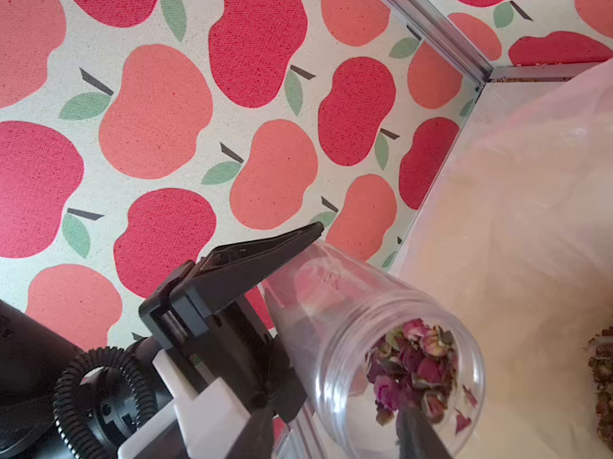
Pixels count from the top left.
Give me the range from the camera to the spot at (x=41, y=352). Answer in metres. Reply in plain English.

Looks like 0.184 metres.

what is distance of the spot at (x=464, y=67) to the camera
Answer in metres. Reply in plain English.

It's about 0.681 metres away.

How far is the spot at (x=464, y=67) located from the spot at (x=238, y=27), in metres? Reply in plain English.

About 0.422 metres, straight-line.

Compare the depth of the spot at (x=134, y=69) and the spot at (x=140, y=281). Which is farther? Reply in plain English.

The spot at (x=140, y=281), by depth.

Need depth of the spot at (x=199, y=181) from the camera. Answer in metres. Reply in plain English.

0.619 metres, roughly.

